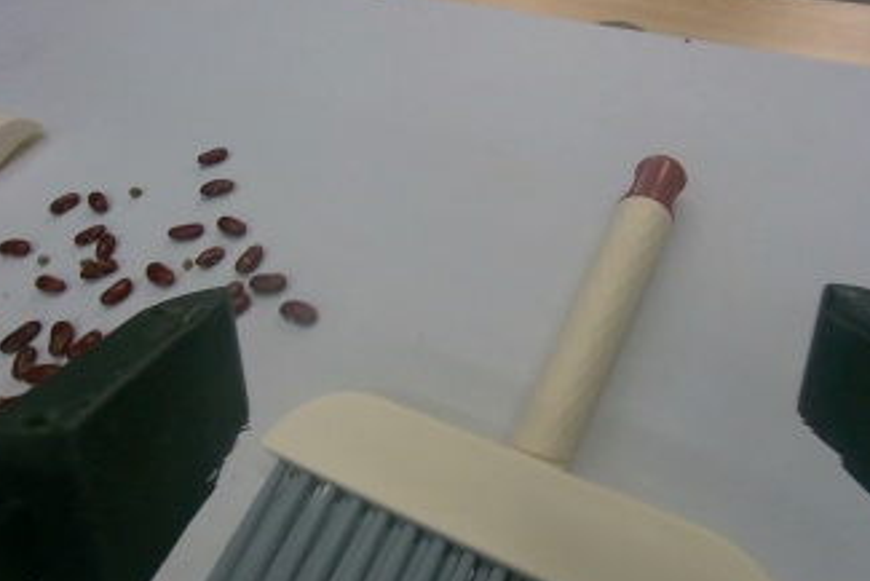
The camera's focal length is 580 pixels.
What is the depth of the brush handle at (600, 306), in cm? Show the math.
True span ≈ 2.1 cm
Edge pixels: (579, 297), (631, 320)
Apparent span = √((631 − 579)² + (320 − 297)²) = 57 px
Depth = focal length × true span ÷ apparent span = 580 × 2.1 ÷ 57 = 21.4 cm
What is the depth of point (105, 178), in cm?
30.5
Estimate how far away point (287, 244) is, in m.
0.263
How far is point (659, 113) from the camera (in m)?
0.289
